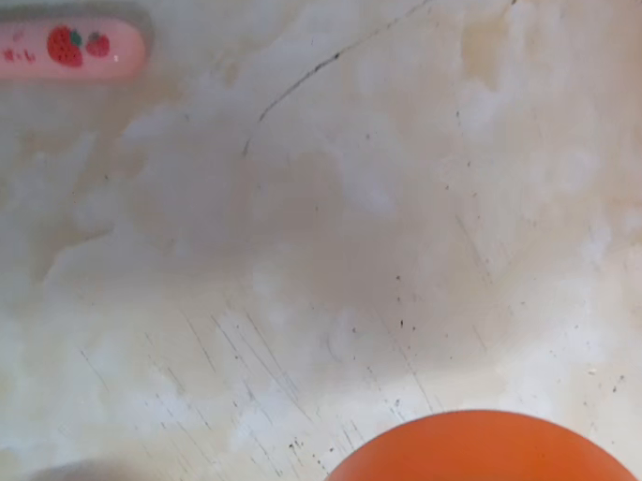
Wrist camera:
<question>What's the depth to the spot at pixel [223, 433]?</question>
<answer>19.7 cm.</answer>
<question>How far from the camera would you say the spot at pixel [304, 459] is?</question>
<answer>19.2 cm.</answer>
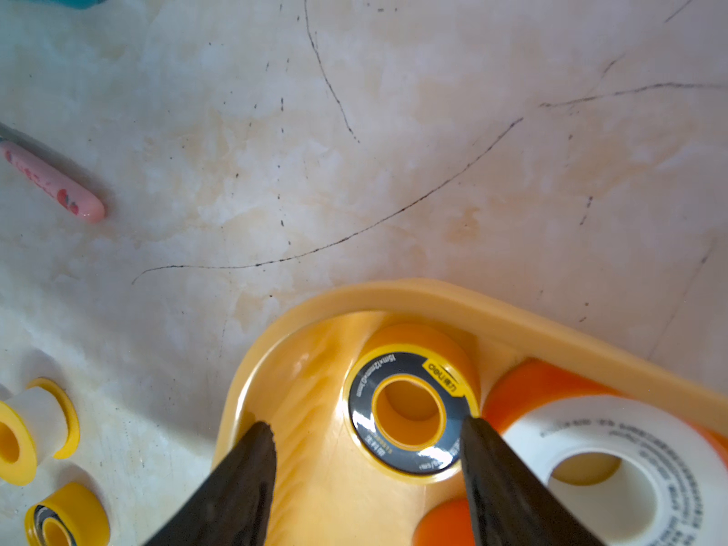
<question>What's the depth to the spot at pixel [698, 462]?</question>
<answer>9.1 cm.</answer>
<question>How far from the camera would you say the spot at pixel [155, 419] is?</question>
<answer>19.4 cm.</answer>
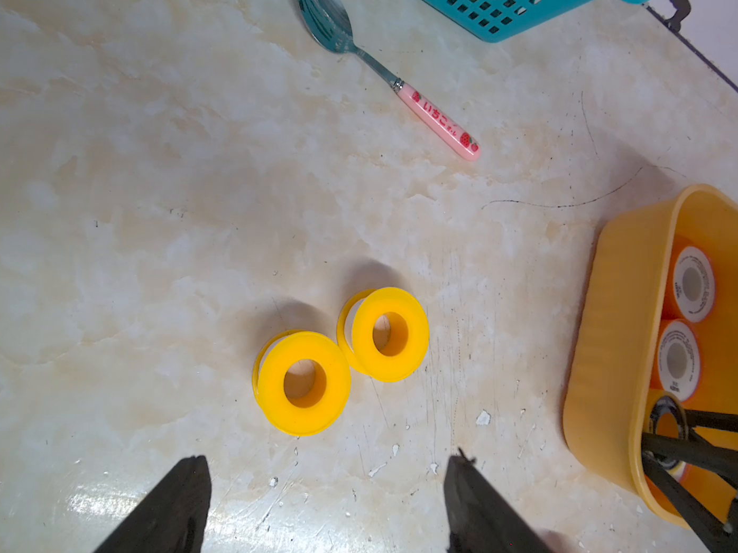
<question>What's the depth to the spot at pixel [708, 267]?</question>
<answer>38.3 cm.</answer>
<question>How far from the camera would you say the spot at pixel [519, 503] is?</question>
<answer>29.8 cm.</answer>
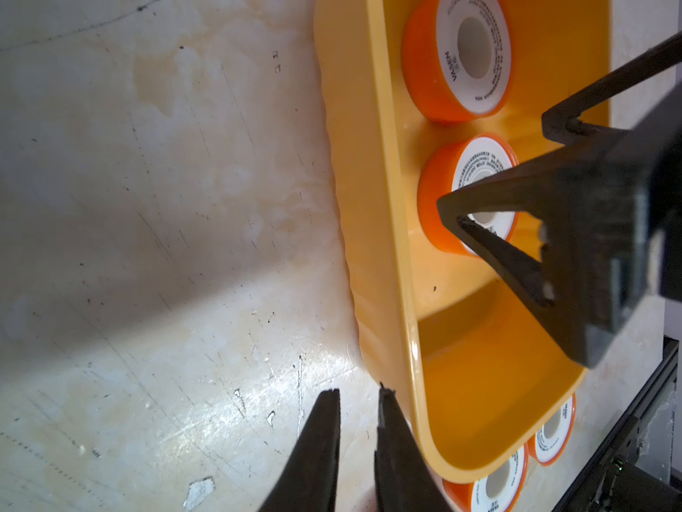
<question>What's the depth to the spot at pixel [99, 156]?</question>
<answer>10.5 cm.</answer>
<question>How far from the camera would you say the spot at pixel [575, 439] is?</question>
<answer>33.2 cm.</answer>
